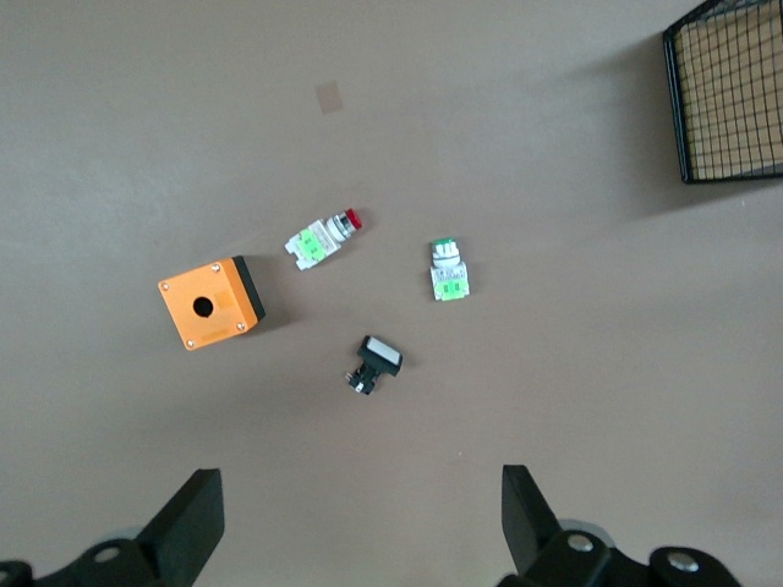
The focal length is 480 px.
### Please report the distance between the lens and the orange box. Answer in mm. Format: JSON
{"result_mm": 484}

### Looking at the picture, what's the actual width of the orange box, in mm? Format: JSON
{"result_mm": 89}

